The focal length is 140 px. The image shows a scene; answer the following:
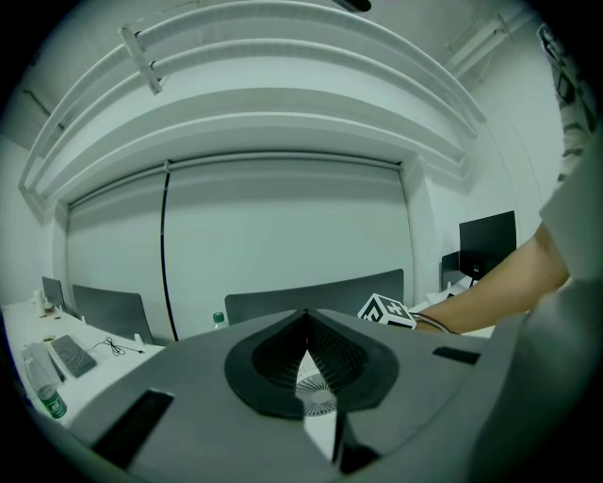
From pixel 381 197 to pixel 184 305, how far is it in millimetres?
1490

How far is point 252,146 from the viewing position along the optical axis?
76.4 centimetres

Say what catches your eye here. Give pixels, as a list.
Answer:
- fan (317,395)

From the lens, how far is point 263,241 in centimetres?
77.7

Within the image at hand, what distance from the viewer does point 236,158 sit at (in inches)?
30.15

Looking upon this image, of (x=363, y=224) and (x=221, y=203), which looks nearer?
(x=221, y=203)

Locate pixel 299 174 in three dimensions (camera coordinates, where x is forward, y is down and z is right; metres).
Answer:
(0.852, -0.408, -0.027)

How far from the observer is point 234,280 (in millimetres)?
729

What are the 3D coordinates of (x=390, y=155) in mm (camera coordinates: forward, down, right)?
(905, -653, 673)

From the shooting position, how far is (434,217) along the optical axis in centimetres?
78.5

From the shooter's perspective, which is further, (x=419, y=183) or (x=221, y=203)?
(x=419, y=183)

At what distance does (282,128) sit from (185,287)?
1.056 m

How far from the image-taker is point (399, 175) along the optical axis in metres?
1.016

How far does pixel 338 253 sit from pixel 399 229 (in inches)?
21.28

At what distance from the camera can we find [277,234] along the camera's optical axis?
2.605 ft

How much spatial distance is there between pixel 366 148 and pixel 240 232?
0.999 meters

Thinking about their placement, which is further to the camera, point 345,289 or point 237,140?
point 237,140

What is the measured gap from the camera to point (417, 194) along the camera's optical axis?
2.929 feet
